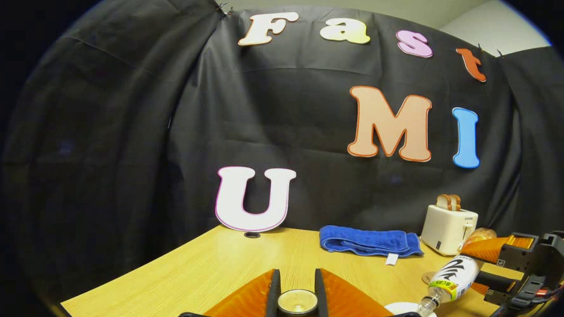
What is the depth value of point (378, 139) (meters)? Return JSON.
Answer: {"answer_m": 0.697}
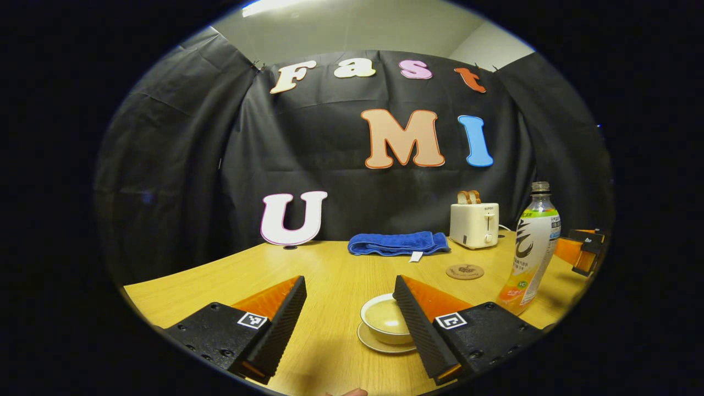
What is the depth value of point (392, 249) (meters)? Return JSON.
Answer: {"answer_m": 0.493}
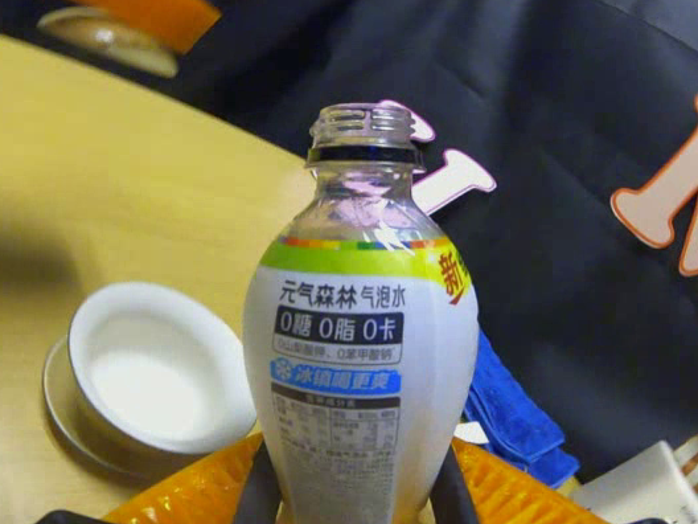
What is the depth value of point (52, 184) (meters)? Return JSON.
Answer: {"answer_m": 0.288}
